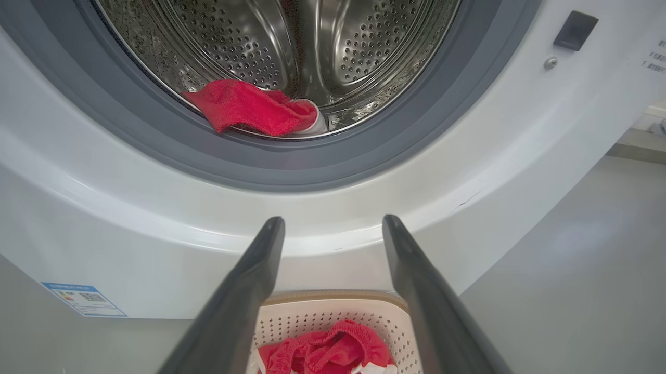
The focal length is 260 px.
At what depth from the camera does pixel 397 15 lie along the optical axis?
0.44 m

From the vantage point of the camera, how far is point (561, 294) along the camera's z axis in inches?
22.90

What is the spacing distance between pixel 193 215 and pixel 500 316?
1.974 ft

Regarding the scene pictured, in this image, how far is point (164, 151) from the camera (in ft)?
0.67

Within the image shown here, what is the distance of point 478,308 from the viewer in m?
0.52

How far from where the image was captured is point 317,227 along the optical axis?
0.28m

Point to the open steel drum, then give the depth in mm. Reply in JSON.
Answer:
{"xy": [333, 51], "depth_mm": 469}

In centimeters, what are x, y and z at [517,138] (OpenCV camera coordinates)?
(16.0, -5.4, 21.4)

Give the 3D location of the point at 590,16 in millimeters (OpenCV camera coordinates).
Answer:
(170, -123, 153)

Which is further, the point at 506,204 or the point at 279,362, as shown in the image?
the point at 279,362

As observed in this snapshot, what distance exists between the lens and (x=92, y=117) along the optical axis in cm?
17.8

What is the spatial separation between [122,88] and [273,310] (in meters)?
0.29

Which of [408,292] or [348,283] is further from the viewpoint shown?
[348,283]

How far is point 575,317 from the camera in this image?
1.774 feet

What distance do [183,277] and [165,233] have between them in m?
0.08

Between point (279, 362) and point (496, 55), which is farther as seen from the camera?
point (279, 362)

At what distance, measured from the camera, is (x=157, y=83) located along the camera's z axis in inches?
9.22

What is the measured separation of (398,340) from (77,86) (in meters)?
0.45
